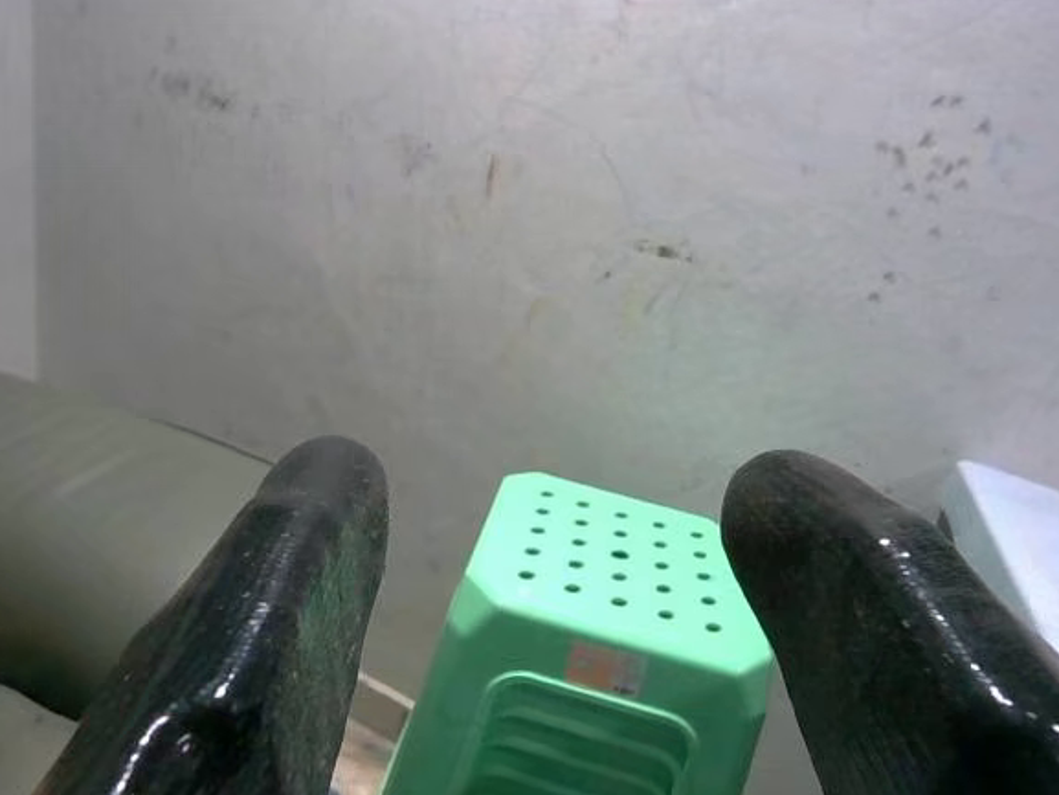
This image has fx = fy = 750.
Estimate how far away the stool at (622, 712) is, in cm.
60.2
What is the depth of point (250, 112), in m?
0.977
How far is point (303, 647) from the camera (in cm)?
6.4
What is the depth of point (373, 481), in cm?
9.5
